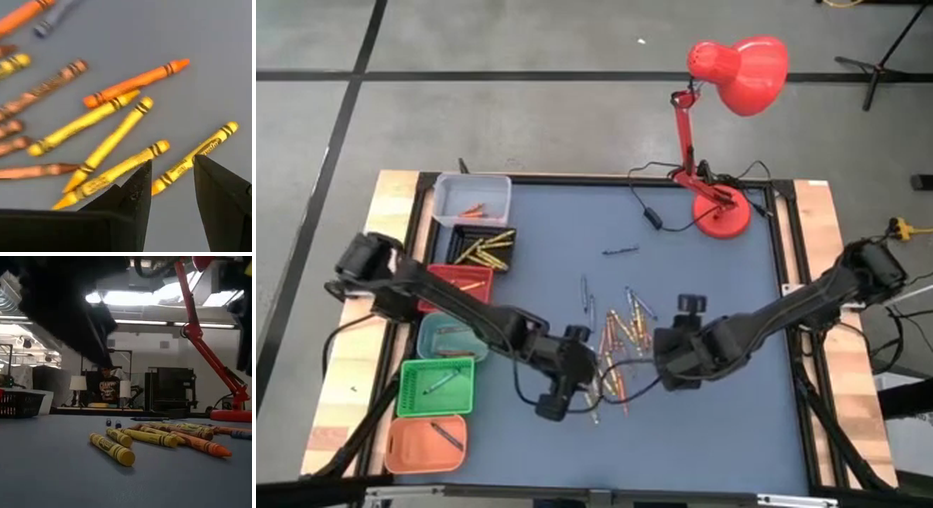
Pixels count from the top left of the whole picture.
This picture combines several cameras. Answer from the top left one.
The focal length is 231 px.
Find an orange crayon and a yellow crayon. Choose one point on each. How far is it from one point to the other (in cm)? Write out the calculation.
Orange crayon: at (137, 83), depth ~ 18.2 cm
Yellow crayon: at (209, 143), depth ~ 17.4 cm
Difference across the image ~ 7.2 cm
Depth difference = 18.2 - 17.4 = 0.8 cm
Distance = sqrt(difference across the image**2 + depth difference**2) = sqrt(7.2**2 + 0.8**2) = 7.2 cm
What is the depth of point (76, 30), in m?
0.199
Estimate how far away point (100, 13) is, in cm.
20.5
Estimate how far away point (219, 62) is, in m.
0.200
